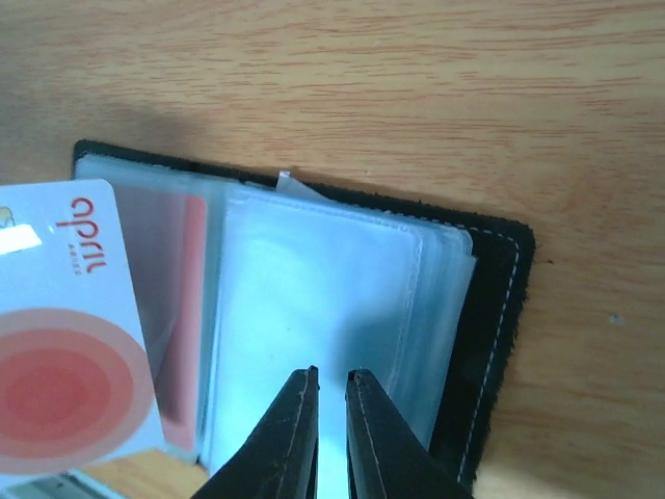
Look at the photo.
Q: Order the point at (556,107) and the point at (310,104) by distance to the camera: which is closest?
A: the point at (556,107)
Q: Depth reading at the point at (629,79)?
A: 8.0 cm
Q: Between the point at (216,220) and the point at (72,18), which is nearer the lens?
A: the point at (216,220)
